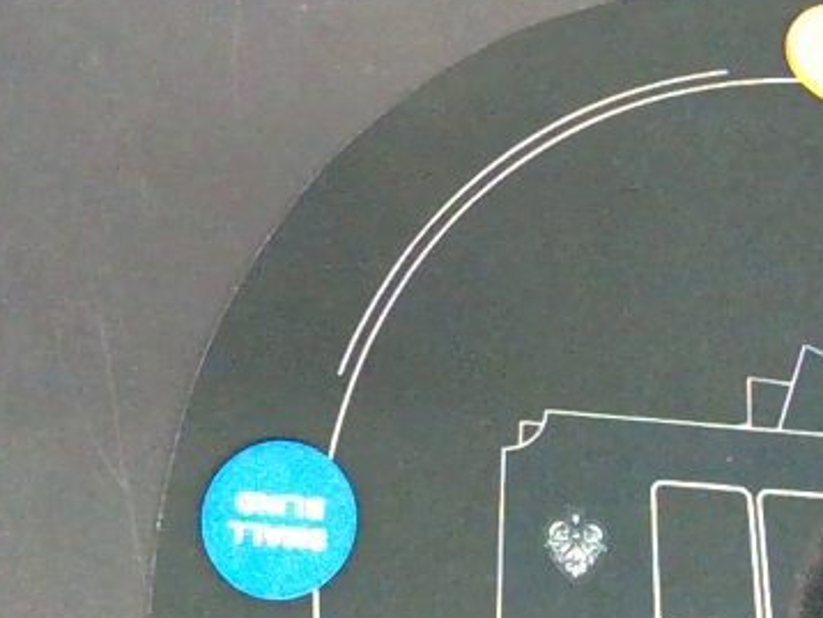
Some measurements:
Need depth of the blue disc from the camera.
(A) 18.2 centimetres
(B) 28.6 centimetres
(B) 28.6 centimetres

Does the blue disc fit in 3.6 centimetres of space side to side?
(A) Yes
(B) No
(B) No

